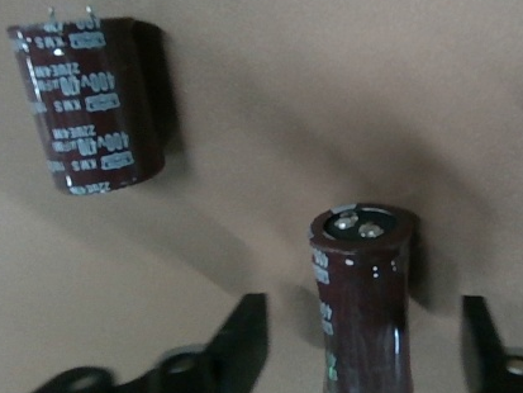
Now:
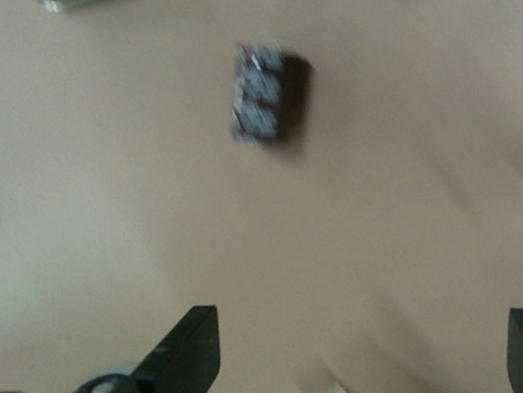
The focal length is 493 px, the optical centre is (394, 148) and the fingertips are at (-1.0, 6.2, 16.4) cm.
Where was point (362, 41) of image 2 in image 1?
out of view
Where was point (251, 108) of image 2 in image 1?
[79, 134]
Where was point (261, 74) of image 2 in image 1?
[75, 69]
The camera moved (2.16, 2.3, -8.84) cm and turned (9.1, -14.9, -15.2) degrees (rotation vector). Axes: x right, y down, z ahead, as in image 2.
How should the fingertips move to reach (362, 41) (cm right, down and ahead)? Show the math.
Match in image 1: out of view, so can't triangulate
Estimated depth ≈ 23.9 cm
Right of the camera = (x − centre x) × depth ÷ focal length = (362 − 394) × 23.9 ÷ 493 = -1.6 cm
Down from the camera = (y − centre y) × depth ÷ focal length = (41 − 148) × 23.9 ÷ 493 = -5.2 cm
From the fingertips = (right, down, depth) − fingertips = (-1.6, -5.2, 23.9) − (-1.0, 6.2, 16.4) = (-0.6, -11.4, 7.5) cm
Between the fingers? no
